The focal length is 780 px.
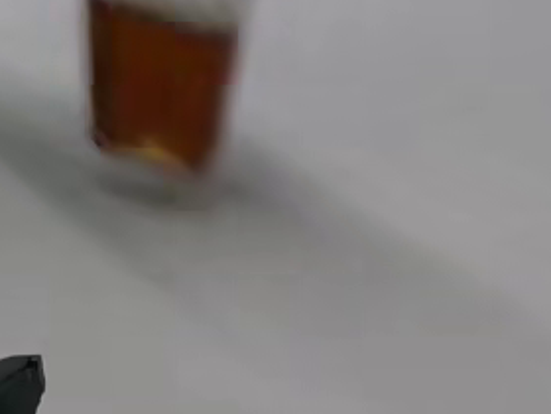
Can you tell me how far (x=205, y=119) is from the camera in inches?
12.34

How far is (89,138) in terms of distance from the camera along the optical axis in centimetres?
34.0

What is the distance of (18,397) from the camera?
3.53 inches

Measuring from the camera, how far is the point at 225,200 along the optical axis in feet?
1.057

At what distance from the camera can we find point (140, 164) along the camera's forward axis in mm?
330

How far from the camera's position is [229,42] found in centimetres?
29.6

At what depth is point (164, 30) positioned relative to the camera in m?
0.278

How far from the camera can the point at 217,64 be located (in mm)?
299
